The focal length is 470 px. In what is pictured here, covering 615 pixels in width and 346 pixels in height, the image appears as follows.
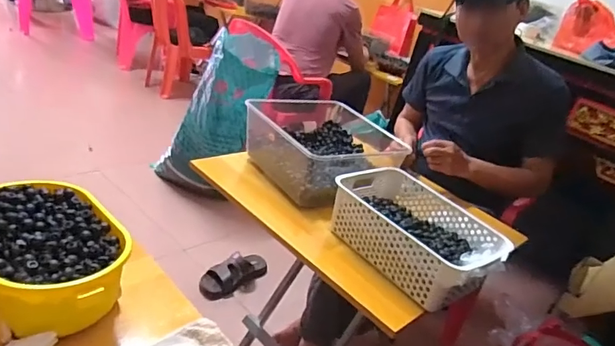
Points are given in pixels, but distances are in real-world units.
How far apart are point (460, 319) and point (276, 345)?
0.48 m

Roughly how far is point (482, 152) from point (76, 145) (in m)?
1.66

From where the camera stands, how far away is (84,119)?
2.35 metres

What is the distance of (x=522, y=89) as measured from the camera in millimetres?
1338

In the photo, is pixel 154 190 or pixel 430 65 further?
pixel 154 190

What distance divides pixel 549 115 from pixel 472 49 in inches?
13.11

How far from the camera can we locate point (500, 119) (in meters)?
1.38

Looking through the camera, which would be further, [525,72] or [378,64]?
[378,64]

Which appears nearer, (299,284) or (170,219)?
(299,284)

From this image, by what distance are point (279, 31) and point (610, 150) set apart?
1368mm

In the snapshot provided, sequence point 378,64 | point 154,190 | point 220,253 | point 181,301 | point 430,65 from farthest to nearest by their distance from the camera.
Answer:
1. point 378,64
2. point 154,190
3. point 220,253
4. point 430,65
5. point 181,301

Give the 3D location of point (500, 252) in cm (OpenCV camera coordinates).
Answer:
(34.6, 14.3, 84.1)

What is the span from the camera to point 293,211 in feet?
3.36

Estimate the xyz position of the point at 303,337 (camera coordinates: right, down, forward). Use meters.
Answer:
(-0.009, 0.423, 1.210)

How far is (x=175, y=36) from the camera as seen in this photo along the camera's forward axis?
2699 mm

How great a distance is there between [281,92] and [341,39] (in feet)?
1.28

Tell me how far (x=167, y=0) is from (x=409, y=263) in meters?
2.29

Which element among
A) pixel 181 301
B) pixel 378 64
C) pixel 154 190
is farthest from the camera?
pixel 378 64

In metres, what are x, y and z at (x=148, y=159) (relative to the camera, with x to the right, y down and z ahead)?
(-0.699, -0.060, 2.067)

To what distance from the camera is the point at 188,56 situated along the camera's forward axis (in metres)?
2.81

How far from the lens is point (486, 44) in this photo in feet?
4.03

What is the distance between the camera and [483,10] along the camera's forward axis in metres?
1.17

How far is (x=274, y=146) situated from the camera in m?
1.04
